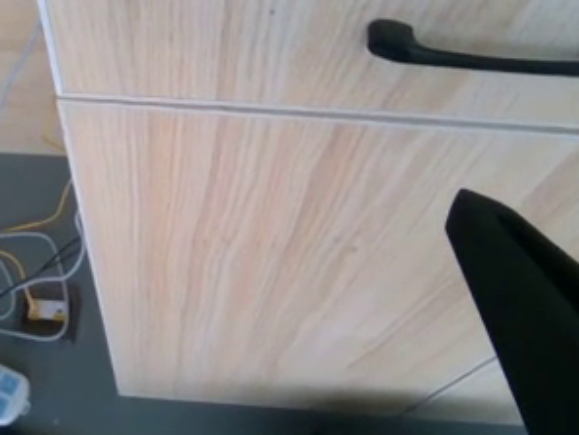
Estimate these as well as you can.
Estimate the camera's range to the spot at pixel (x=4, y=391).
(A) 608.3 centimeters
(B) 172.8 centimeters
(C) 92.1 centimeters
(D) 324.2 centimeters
(C)
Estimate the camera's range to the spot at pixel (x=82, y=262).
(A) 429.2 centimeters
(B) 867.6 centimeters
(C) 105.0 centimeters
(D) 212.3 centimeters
(C)
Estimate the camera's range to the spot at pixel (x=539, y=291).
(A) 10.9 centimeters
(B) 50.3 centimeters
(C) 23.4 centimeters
(A)
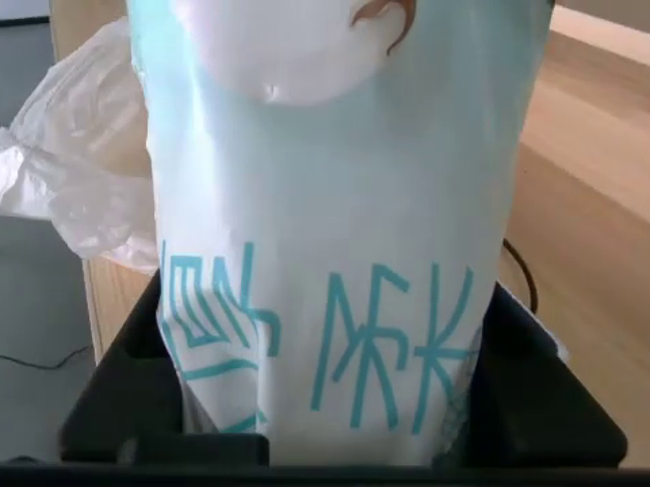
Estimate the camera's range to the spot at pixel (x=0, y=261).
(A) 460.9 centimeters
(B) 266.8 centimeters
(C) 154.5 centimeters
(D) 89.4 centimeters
(C)
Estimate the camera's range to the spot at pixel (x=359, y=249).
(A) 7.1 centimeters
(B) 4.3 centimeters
(A)
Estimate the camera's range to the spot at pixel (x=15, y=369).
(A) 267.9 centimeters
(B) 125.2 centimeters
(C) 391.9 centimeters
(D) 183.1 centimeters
(B)
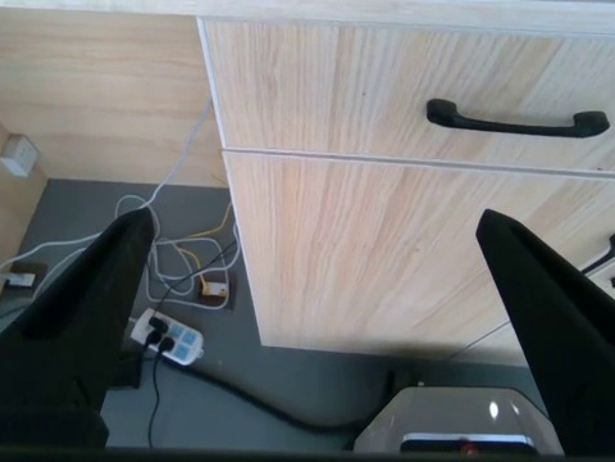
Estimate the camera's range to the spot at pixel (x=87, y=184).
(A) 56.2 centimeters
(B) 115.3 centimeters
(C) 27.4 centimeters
(B)
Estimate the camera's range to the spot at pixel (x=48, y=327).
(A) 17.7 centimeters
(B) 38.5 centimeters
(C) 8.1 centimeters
(C)
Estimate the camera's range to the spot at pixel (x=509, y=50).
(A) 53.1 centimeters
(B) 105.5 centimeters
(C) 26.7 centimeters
(C)
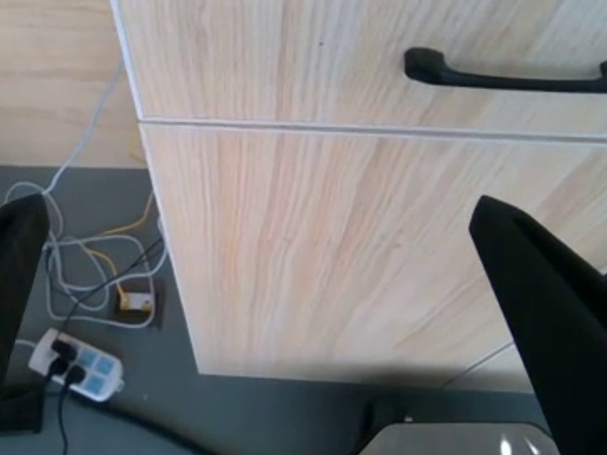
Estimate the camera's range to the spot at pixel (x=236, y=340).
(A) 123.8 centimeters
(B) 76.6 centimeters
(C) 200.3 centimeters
(B)
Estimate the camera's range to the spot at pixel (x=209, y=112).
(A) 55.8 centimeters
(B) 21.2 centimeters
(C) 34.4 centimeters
(C)
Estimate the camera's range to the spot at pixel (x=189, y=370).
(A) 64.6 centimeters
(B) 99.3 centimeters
(B)
